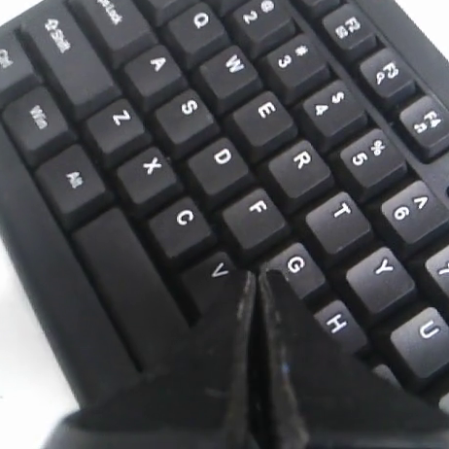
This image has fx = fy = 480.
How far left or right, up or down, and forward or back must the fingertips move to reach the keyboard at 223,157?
Along the gripper's own axes, the keyboard at 223,157 is offset from the fingertips by 0.9 cm left, 3.5 cm up and 3.4 cm forward.
